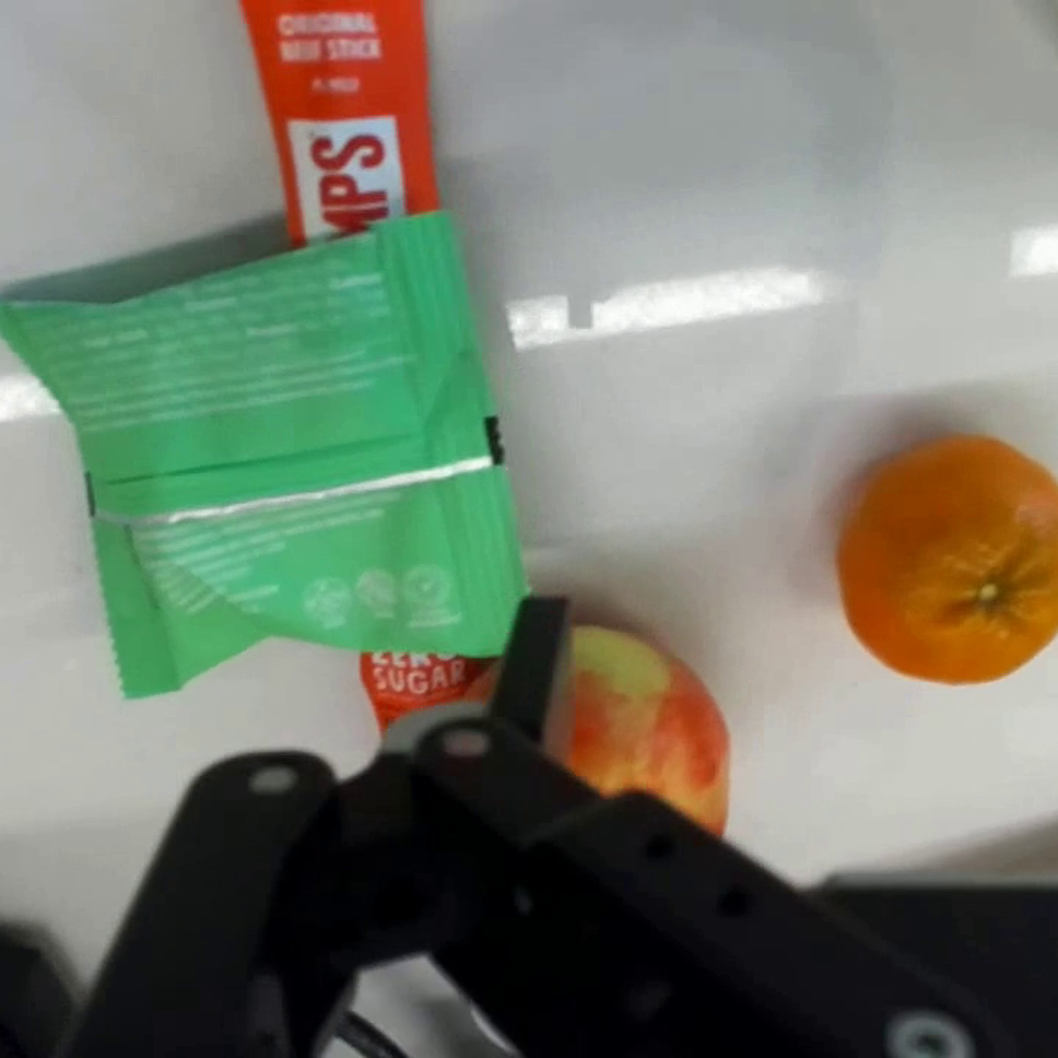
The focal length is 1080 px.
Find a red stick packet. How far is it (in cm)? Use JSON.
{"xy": [335, 46], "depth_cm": 19.2}
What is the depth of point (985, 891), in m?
0.096
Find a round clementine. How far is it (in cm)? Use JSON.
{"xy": [963, 538], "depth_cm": 21.8}
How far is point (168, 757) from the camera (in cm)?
28.2
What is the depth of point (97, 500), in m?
0.223
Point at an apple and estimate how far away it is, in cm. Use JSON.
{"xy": [650, 744], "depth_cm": 22.1}
